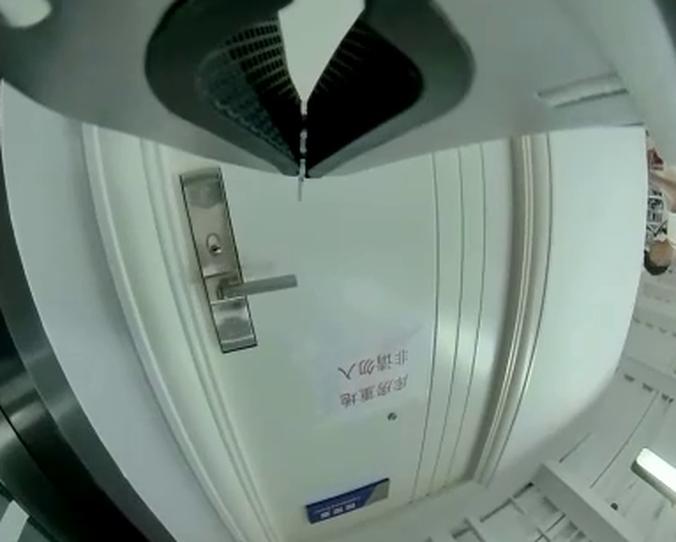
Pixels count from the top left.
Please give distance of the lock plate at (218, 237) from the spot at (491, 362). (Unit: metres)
0.856 meters
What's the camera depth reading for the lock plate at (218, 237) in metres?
0.416 meters
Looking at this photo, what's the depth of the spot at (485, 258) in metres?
0.682 meters
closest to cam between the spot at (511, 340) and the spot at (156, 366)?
the spot at (156, 366)
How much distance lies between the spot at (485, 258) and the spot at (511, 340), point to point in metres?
0.286 meters
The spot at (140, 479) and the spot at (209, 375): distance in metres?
0.344 meters
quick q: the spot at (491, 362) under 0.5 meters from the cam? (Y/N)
N
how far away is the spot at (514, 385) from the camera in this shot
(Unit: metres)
0.791 meters
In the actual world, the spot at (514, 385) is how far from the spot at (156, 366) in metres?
1.029 meters
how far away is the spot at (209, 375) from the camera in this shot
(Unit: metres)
0.420 meters
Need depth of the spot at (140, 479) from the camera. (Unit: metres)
0.384 meters
